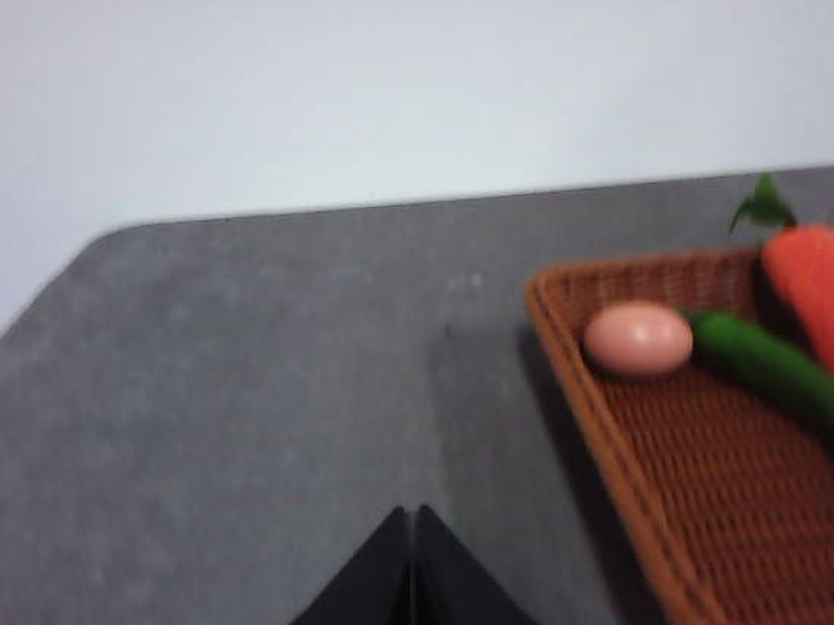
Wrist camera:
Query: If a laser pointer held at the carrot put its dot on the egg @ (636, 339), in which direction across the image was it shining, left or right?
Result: left
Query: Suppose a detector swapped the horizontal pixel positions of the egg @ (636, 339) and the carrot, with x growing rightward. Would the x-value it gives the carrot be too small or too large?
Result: too small
